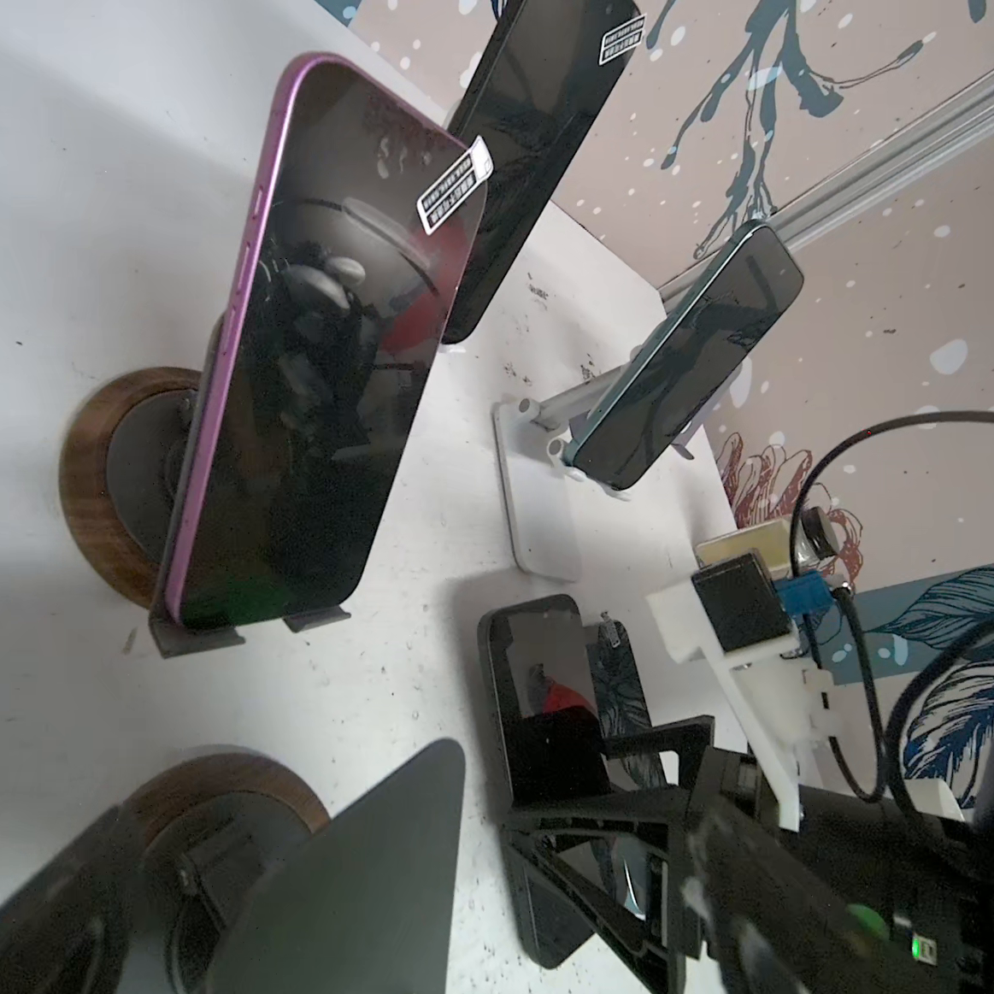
Input: How far is the fingertip position from the purple-edged phone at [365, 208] (centimetres)?
Output: 13.3 centimetres
